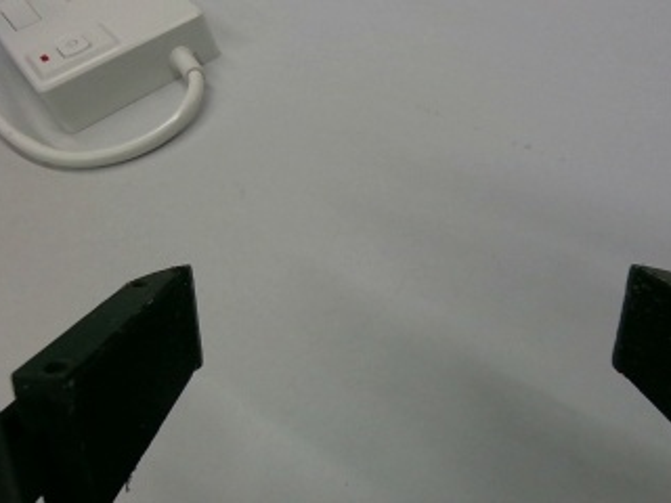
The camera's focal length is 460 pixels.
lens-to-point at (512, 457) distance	11.7 cm
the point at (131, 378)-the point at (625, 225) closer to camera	the point at (131, 378)
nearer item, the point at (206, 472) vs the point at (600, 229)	the point at (206, 472)
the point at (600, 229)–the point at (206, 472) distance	14.7 cm
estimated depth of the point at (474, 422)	12.4 cm
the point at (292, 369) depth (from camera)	14.1 cm
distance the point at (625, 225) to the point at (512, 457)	9.0 cm
